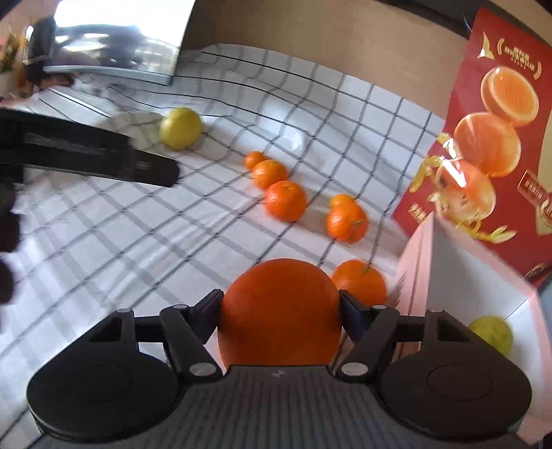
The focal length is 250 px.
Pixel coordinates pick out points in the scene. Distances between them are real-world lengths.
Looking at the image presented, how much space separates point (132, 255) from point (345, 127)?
1.091 ft

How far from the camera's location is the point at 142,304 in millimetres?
163

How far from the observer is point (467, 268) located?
0.243m

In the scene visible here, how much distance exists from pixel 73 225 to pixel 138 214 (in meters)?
0.072

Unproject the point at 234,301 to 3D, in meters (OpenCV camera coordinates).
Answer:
(-0.019, 0.029, 0.107)

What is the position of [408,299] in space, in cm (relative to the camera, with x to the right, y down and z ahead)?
(9.6, 4.9, 16.8)

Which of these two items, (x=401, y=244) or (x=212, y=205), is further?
(x=401, y=244)

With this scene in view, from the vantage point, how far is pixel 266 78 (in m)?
0.384

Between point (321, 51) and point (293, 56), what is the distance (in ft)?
0.160

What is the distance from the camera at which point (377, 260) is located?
269 millimetres

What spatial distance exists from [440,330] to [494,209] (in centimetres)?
24.9

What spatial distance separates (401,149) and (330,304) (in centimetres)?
32.4

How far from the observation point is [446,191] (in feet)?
0.869

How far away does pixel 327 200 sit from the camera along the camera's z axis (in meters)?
0.337

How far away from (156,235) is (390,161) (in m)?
0.335

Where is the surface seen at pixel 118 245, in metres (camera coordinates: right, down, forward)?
(-0.140, 0.011, 0.195)

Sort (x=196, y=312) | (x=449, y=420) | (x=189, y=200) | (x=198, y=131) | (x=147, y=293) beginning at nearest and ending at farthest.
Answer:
1. (x=449, y=420)
2. (x=196, y=312)
3. (x=147, y=293)
4. (x=189, y=200)
5. (x=198, y=131)

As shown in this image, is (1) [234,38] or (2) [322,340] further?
(1) [234,38]

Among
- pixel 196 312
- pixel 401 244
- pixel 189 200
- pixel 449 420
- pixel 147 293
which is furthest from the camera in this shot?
pixel 401 244

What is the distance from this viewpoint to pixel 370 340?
0.228ft

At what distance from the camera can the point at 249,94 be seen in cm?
35.8

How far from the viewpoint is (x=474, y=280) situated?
0.793 ft

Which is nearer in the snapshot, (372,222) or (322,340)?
(322,340)
